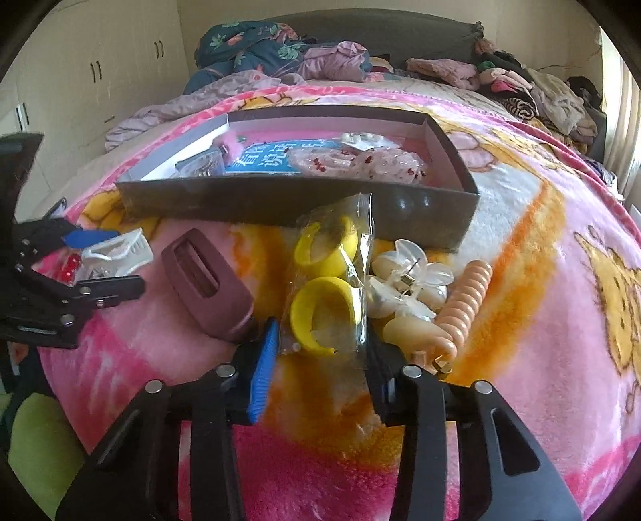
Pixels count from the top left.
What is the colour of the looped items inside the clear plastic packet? Yellow.
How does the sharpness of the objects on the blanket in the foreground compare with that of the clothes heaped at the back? Both are reasonably clear.
is the open box at (280, 198) more distant from the lens than the surface at (465, 303)
Answer in JSON. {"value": true}
What's the depth to the surface at (297, 348), in cm? Answer in JSON. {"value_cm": 10.6}
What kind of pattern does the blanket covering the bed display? The blanket displays a cartoon-like printed pattern with patches of several colours.
Camera-to-surface at (263, 126) range, in cm? Answer in JSON. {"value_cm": 31.8}
